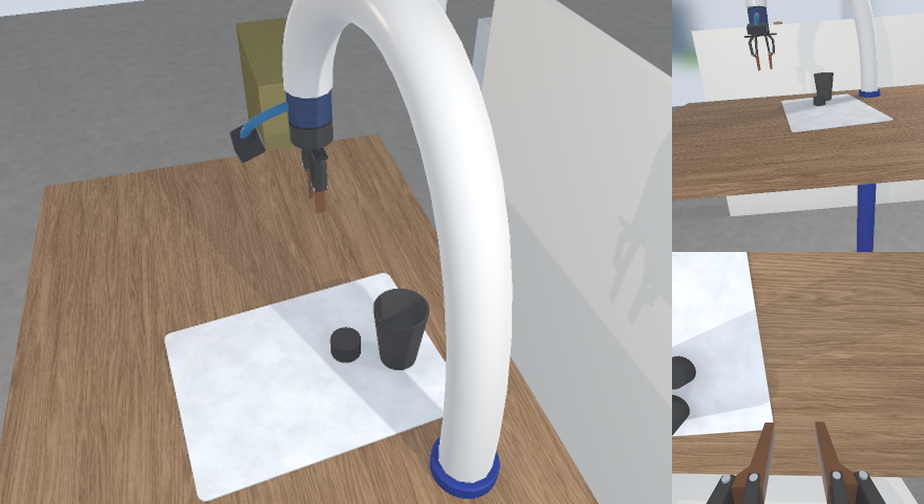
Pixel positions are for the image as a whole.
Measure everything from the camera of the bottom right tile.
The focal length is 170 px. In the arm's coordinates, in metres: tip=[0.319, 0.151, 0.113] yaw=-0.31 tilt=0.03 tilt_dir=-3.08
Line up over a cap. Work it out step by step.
Cap: at (682, 371)
Going straight down, the gripper lands at: (796, 374)
Offset right in the image ~ -0.175 m
Offset up in the image ~ 0.016 m
Image right, in the arm's axes = (cos(yaw), sin(yaw)) = (cos(-0.31), sin(-0.31)) = (0.952, -0.305)
Image up, in the arm's axes = (-sin(yaw), cos(yaw)) = (0.305, 0.952)
Move = offset right * image right + offset up * image up = -0.175 * (0.952, -0.305) + 0.016 * (0.305, 0.952) = (-0.162, 0.069) m
Goal = tip + move = (0.319, 0.151) + (-0.162, 0.069) = (0.157, 0.220) m
Length of the move = sqrt((-0.162)**2 + 0.069**2) = 0.176 m
Lined up already (within 0.02 m)? 0.176 >= 0.02, so no
